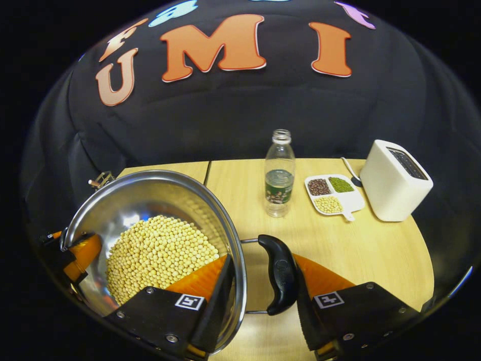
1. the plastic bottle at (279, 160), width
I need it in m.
0.048 m
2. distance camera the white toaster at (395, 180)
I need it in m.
0.236 m
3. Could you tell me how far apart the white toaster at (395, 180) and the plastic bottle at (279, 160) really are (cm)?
24.8 cm
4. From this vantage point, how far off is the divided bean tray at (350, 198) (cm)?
34.4 cm
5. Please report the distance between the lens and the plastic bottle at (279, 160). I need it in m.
0.241 m
